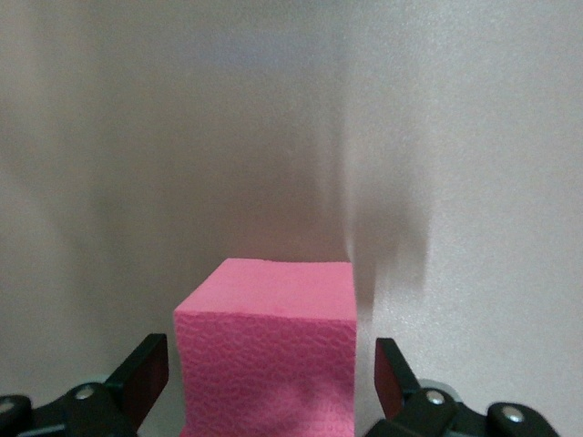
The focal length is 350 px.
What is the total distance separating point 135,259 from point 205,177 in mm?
58

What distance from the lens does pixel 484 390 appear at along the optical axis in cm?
17.0

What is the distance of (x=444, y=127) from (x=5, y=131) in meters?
0.208

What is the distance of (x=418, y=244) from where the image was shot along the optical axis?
15.9cm

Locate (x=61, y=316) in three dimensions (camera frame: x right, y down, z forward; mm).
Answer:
(-129, 52, 193)

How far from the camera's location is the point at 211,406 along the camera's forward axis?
12.2 centimetres

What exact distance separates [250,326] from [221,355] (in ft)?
0.050

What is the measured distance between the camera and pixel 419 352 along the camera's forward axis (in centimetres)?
17.0

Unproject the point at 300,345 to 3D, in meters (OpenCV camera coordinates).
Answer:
(0.002, 0.040, 0.113)

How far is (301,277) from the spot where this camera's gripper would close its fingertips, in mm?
44

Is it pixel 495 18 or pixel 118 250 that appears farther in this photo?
pixel 118 250

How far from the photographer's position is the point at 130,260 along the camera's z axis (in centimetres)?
18.0

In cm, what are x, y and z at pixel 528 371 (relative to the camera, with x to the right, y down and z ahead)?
(11.0, 7.0, 16.5)

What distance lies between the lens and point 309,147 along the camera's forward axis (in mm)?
157

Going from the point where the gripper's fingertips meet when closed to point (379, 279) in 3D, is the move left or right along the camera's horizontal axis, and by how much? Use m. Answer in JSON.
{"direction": "right", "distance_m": 0.050}

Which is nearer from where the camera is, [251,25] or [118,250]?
[251,25]

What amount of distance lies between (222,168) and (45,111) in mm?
92

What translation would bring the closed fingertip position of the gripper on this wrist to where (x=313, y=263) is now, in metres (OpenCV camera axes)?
(0.019, -0.043, 0.002)

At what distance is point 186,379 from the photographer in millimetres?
121

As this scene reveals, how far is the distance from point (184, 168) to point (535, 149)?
0.502 feet

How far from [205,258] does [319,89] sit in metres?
0.095

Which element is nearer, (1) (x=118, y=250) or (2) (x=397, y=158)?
(2) (x=397, y=158)

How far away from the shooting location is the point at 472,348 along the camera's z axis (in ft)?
0.544

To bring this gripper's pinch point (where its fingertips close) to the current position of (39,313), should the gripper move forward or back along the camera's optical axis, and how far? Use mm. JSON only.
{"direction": "forward", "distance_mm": 30}

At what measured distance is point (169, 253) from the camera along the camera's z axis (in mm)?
176
